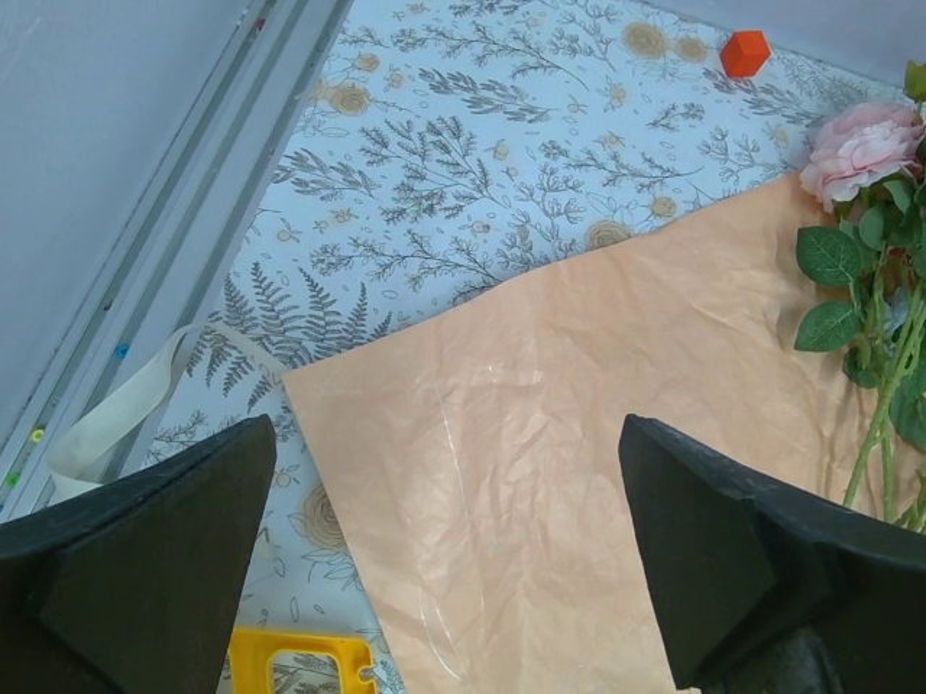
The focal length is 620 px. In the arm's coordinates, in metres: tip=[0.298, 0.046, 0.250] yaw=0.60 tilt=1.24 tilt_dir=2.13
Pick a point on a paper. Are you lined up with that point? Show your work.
Paper: pixel (462, 415)
Going straight down, the gripper lands at: (402, 526)
Error right in the image ≈ 0.034 m
Error up in the image ≈ 0.065 m
Image right, in the arm's axes = (cos(yaw), sin(yaw)) = (cos(0.60), sin(0.60)) = (0.825, 0.565)
Image up, in the arm's axes = (-sin(yaw), cos(yaw)) = (-0.565, 0.825)
Move = error right · image right + error up · image up = 0.034 · (0.825, 0.565) + 0.065 · (-0.565, 0.825) = (-0.009, 0.073) m
Target = tip + move = (0.298, 0.046) + (-0.009, 0.073) = (0.289, 0.119) m
Length of the move = √((-0.009)² + 0.073²) = 0.074 m
Lined up (within 0.02 m)? 0.074 ≥ 0.02, so no
